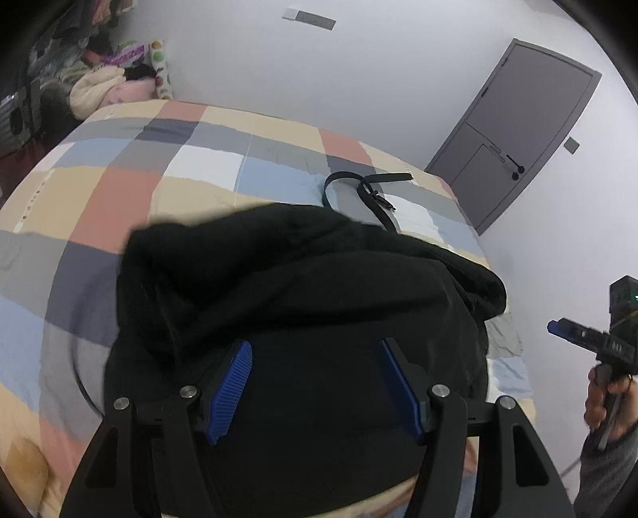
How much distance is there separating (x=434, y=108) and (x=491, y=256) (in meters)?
1.230

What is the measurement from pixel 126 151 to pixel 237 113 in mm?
448

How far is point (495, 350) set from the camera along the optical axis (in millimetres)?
489

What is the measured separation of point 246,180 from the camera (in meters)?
0.554

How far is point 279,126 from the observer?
775mm

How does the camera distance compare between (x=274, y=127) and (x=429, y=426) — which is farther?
(x=274, y=127)

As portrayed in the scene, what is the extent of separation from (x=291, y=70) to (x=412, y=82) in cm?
87.8

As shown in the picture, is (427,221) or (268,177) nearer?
(268,177)

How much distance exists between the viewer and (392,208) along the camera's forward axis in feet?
2.245

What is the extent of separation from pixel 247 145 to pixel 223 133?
106mm

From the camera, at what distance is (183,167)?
50.5cm

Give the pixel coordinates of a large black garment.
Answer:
(303, 303)

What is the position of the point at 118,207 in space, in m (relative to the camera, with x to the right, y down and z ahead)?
(-0.414, -0.143, 0.374)

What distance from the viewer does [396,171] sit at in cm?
89.9

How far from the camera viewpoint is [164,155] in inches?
19.88

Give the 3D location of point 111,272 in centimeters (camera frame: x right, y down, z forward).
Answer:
(-34.5, -0.5, 30.7)

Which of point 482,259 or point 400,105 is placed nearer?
point 482,259

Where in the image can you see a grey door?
[518,132]

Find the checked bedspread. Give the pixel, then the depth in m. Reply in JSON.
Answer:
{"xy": [120, 191], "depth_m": 0.394}

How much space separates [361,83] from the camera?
132.5 centimetres
